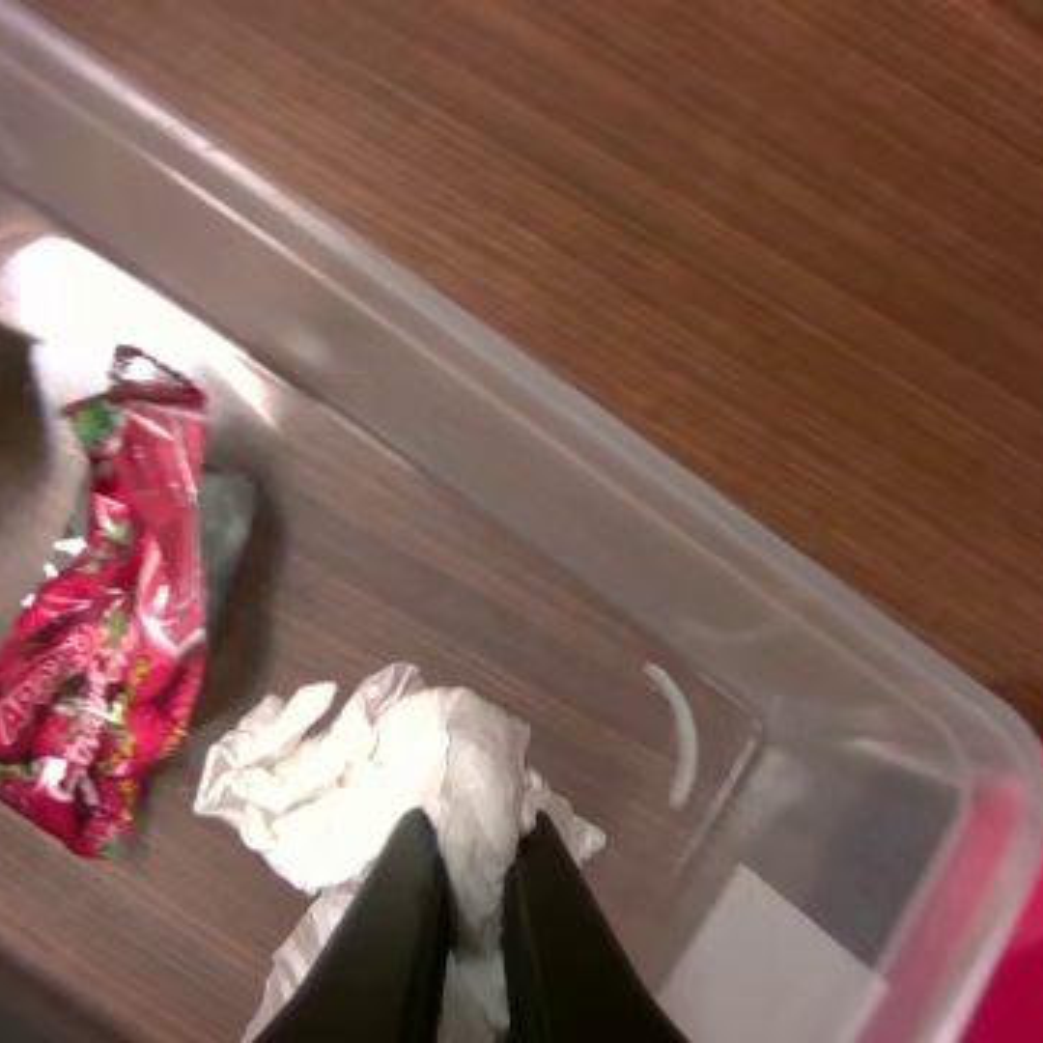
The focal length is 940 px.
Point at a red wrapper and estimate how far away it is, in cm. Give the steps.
Pixel: (62, 725)
Edges: (14, 806), (202, 414)
Size in pixels = sqrt((202 - 14)^2 + (806 - 414)^2) = 435 px
Real size: about 10.1 cm
Distance from the camera = focal length * real size / size in pixels = 940 * 10.1 / 435 = 21.8 cm
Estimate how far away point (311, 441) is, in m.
0.256
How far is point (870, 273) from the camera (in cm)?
27.6
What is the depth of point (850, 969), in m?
0.175
